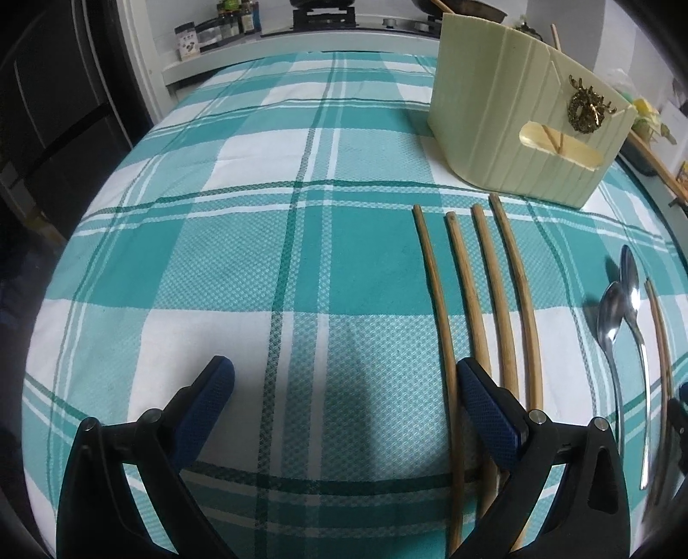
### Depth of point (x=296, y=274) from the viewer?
13.4 centimeters

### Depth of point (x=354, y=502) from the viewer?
8.0 centimeters

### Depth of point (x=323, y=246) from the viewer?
14.3 centimeters

